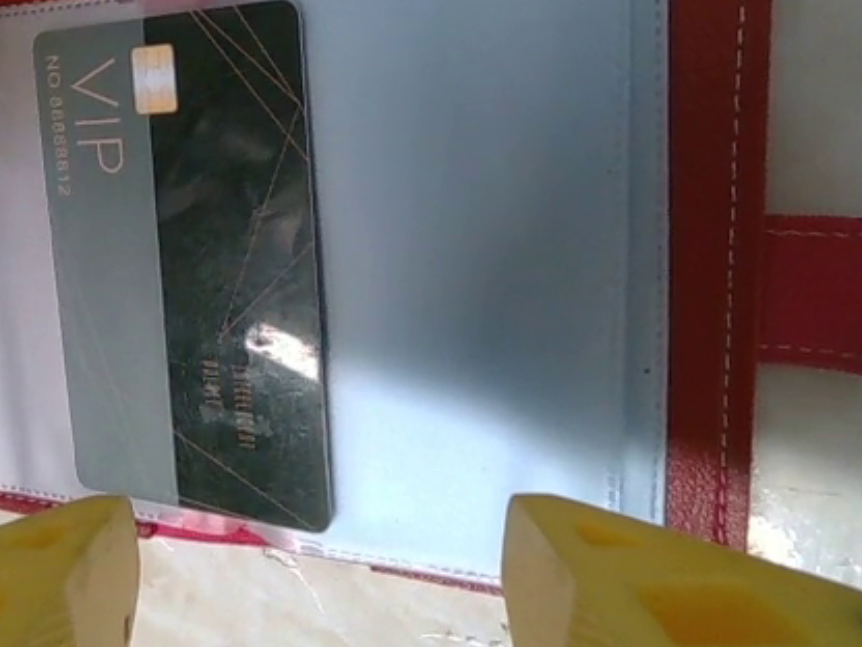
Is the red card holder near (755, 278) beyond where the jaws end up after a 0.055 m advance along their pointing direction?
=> No
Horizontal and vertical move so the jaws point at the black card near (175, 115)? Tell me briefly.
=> Approximately 0.024 m to the left and 0.029 m up.
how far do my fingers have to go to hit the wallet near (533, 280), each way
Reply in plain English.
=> Should be 0.033 m to the right, 0.011 m up and 0.039 m forward.
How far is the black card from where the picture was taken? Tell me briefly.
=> Somewhere near 0.139 m.
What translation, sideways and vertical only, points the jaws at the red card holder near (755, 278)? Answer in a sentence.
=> Move 0.062 m to the right and 0.016 m up to align with the red card holder near (755, 278).
